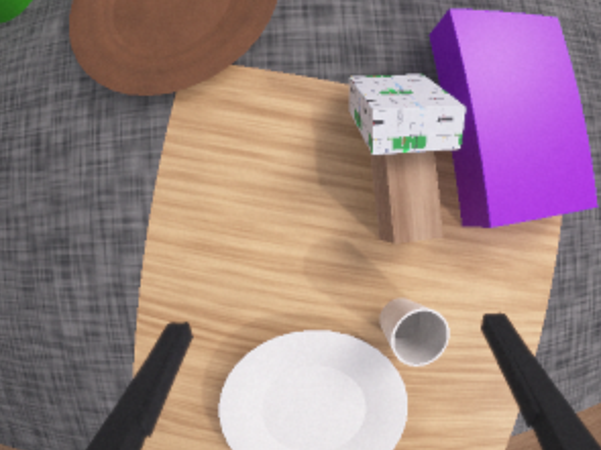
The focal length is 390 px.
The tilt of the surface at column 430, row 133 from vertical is 55°.
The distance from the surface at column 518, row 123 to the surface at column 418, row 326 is 207 millimeters.
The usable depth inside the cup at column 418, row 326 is 58 millimeters.
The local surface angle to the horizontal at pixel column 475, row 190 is 89°.
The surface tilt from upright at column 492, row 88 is 90°.
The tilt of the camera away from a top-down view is 1°.
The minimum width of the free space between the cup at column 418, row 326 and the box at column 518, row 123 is 82 millimeters.
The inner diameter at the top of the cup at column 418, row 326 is 45 millimeters.
